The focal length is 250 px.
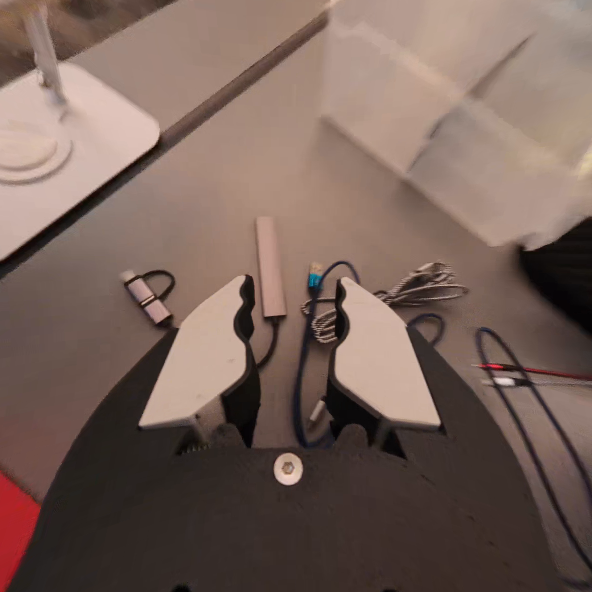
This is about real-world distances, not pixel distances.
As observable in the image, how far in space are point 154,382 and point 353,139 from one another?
0.34m

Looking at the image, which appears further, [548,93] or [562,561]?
[548,93]

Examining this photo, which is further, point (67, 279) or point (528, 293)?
point (528, 293)

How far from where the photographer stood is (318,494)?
0.152 ft

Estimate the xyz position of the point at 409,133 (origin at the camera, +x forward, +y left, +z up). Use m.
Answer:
(0.256, -0.117, 0.167)

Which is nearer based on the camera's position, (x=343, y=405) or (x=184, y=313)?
(x=343, y=405)

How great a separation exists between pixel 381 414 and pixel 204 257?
0.22 metres

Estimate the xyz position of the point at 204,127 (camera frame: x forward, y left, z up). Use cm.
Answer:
(29.2, 10.7, 19.8)

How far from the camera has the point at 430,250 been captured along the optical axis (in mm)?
276

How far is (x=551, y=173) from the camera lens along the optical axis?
0.20 meters

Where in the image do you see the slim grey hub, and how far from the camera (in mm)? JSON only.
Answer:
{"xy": [270, 265], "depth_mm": 246}

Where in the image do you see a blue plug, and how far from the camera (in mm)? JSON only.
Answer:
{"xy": [315, 277], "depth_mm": 244}

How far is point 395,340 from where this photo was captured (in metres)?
0.09

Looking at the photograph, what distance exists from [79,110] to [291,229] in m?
0.27

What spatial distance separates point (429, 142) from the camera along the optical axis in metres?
0.25

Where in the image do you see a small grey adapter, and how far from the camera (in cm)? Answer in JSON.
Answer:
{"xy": [147, 294], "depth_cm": 22.2}

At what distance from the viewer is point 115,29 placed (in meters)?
1.30

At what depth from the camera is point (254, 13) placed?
1.189 ft

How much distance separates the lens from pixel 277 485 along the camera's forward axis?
48 millimetres

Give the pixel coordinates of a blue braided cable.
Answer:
[301,359]
